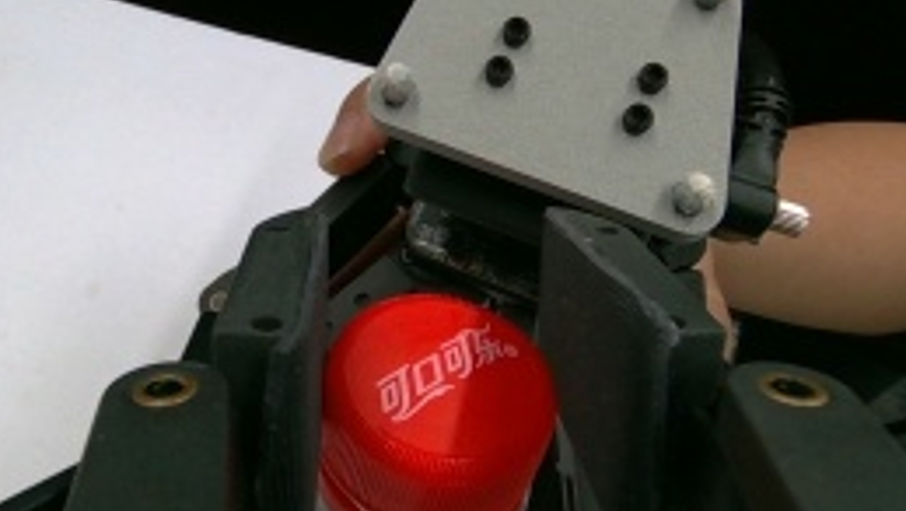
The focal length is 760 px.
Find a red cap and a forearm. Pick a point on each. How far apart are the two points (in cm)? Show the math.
Red cap: pixel (439, 386), depth ≈ 10.1 cm
Forearm: pixel (893, 267), depth ≈ 34.4 cm
Gap in the image plane ≈ 22.5 cm
Depth gap = 34.4 - 10.1 = 24.3 cm
Straight-line distance = √(gap in the image plane² + depth gap²) = √(22.5² + 24.3²) = 33.1 cm
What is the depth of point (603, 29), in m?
0.113
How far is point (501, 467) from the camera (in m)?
0.102
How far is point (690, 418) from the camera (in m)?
0.079
